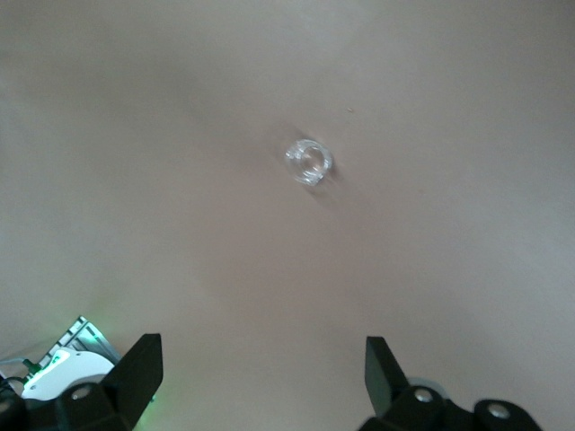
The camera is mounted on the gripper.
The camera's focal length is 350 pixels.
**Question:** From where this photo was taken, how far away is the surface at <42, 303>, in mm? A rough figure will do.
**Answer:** 628

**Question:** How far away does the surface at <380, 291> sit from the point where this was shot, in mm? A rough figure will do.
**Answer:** 459

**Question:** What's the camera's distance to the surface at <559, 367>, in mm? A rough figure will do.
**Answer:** 418

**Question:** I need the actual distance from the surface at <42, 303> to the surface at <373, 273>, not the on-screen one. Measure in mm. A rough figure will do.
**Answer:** 592

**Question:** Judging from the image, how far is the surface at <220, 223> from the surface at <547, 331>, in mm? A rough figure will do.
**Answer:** 439

